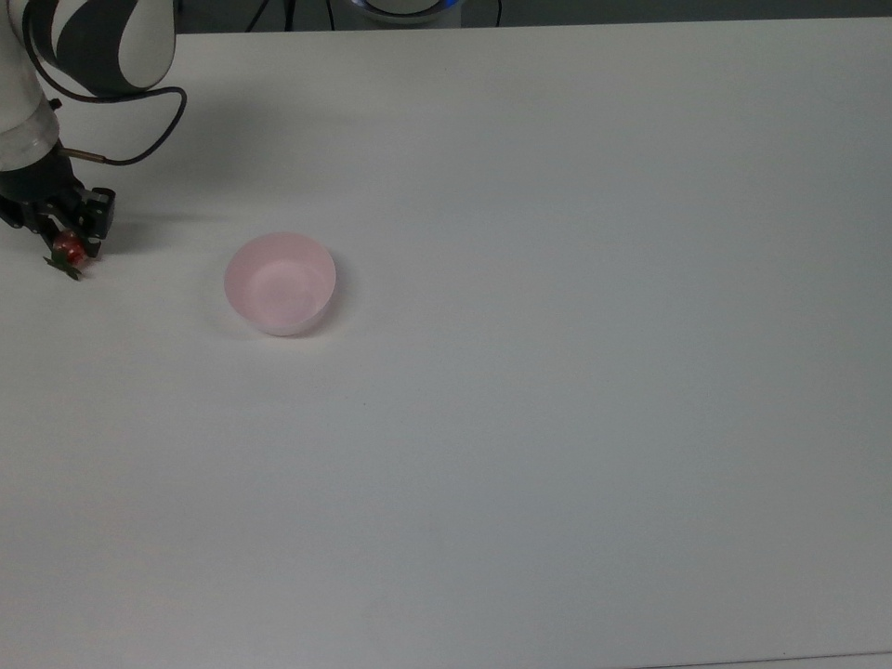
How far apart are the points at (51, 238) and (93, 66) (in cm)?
30.8
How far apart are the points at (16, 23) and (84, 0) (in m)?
0.073
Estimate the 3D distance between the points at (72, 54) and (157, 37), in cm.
6.8
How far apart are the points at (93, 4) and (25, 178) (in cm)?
20.1
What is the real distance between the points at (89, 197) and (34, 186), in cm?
6.1
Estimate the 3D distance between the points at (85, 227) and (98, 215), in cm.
4.5
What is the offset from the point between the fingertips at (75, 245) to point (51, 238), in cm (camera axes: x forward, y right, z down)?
-1.8, -1.8, -0.6
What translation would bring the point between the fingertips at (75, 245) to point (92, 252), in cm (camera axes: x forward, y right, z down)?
-1.1, 2.4, 0.8
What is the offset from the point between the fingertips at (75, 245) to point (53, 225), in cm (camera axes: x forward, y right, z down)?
-1.9, -1.6, -2.1
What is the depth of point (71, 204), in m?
0.846
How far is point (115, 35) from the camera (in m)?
0.668
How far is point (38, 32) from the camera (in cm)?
68.3
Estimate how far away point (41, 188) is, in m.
0.797
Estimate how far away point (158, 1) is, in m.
0.688
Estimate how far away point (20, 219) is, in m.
0.885
